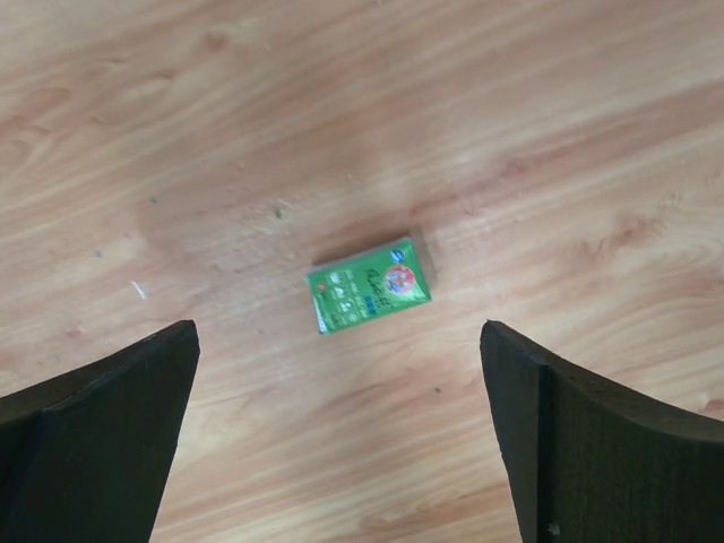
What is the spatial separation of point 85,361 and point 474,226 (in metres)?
0.238

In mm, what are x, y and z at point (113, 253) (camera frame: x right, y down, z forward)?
(-137, -10, 266)

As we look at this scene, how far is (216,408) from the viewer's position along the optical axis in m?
0.292

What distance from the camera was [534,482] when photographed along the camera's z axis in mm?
103

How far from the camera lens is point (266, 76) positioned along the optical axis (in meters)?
0.238

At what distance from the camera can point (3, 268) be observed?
27.0 centimetres

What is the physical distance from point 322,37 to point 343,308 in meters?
0.133

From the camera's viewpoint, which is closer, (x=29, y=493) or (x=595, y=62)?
(x=29, y=493)

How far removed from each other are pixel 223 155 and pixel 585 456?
8.64 inches

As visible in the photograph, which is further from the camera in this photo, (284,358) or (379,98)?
(284,358)

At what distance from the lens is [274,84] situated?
23.9 cm

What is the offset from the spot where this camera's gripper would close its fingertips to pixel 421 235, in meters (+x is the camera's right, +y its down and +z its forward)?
(0.039, -0.038, 0.109)

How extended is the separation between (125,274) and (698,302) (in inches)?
12.44

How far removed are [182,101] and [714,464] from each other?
0.252 meters

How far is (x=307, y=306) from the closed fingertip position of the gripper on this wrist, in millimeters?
125

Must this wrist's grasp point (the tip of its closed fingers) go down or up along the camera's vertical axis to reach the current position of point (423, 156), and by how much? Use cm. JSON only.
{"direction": "up", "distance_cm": 7.7}

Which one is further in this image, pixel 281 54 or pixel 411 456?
pixel 411 456

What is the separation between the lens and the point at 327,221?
0.844ft

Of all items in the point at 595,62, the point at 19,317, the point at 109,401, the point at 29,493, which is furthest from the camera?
the point at 19,317

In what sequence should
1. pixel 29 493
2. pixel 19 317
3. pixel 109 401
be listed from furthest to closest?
pixel 19 317 → pixel 109 401 → pixel 29 493

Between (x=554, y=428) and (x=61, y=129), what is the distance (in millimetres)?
267

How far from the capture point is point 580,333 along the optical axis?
0.891 ft

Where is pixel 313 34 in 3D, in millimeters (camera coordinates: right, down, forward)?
(-23, -114, 232)

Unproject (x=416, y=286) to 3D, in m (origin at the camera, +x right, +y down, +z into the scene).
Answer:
(0.028, 0.008, 0.248)

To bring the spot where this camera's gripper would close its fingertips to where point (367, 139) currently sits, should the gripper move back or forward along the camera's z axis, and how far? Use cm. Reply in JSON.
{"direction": "forward", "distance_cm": 9.6}

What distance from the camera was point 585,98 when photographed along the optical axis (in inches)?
9.32

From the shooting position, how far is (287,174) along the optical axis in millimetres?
251
